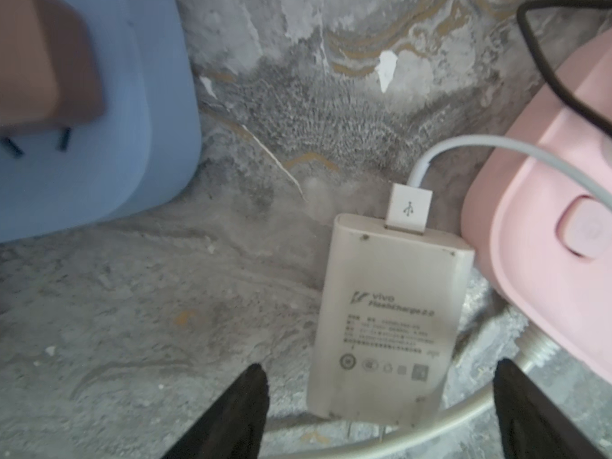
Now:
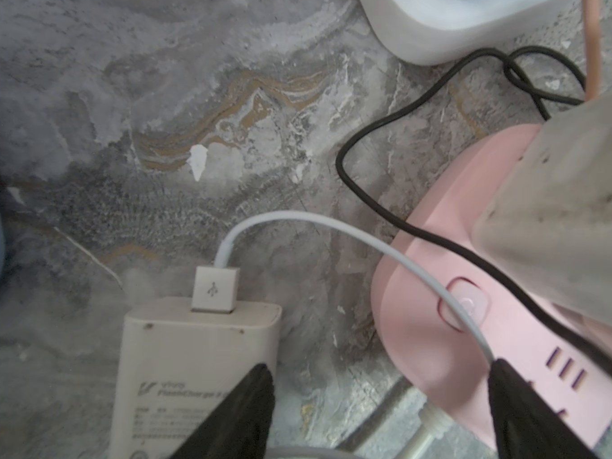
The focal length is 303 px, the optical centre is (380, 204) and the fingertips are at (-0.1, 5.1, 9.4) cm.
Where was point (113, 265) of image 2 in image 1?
[295, 172]
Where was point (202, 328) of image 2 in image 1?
[415, 245]
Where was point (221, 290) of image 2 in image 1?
[417, 211]
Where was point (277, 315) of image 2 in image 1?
[465, 243]
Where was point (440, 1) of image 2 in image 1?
out of view
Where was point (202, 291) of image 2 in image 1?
[398, 209]
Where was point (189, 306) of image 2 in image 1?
[383, 223]
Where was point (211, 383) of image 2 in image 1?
[418, 300]
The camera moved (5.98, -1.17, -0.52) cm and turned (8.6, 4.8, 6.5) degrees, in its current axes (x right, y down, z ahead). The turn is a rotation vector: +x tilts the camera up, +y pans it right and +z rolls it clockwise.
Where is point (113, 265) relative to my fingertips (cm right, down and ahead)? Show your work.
Same point in image 1: (295, 172)
Lens distortion: small
Corrected for the turn = (295, 172) rotated by (-8.6, -4.8, -6.5) degrees = (267, 229)
Disparity in x = 267 - 113 = 154 px
Pixels from centre = 267 - 380 = -113 px
Depth = (focal length · move right - pixels from centre · move ahead) / disparity = (303 · 5.98 - (-113) · (-0.52)) / 154 = (1811.94 - 58.76) / 154 = 1753.18 / 154 = 11.4 cm
Right of the camera ≈ -10.1 cm
Down from the camera ≈ 2.1 cm
From the fingertips = (right, down, depth) - fingertips = (-10.1, 2.1, 11.4) - (-0.1, 5.1, 9.4) = (-10.0, -3.0, 2.0) cm
If I closed now, would that point be between the fingertips? no
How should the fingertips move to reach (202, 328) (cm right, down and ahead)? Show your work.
Same point in image 1: (415, 245)
Lens distortion: small
Corrected for the turn = (415, 245) rotated by (-8.6, -4.8, -6.5) degrees = (397, 289)
Disparity in x = 397 - 202 = 195 px
Pixels from centre = 397 - 380 = 17 px
Depth = (focal length · move right - pixels from centre · move ahead) / disparity = (303 · 5.98 - 17 · (-0.52)) / 195 = (1811.94 - (-8.84)) / 195 = 1820.78 / 195 = 9.3 cm
Right of the camera ≈ -5.5 cm
Down from the camera ≈ 3.6 cm
From the fingertips = (right, down, depth) - fingertips = (-5.5, 3.6, 9.3) - (-0.1, 5.1, 9.4) = (-5.4, -1.5, -0.1) cm
If I closed now, would that point be between the fingertips? no
